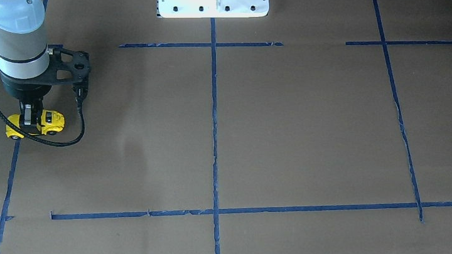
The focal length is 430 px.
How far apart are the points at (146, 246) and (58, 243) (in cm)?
16.1
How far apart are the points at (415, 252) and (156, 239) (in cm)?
48.9
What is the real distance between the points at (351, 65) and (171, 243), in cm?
56.4
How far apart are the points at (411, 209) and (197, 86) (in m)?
0.511
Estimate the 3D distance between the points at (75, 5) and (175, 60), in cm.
28.8
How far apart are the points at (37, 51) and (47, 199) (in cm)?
31.2
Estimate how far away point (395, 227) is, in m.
0.839
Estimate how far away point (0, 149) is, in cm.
86.9
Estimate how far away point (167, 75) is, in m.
0.959
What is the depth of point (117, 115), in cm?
91.4
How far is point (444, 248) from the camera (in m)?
0.821
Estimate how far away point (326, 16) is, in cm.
104.8
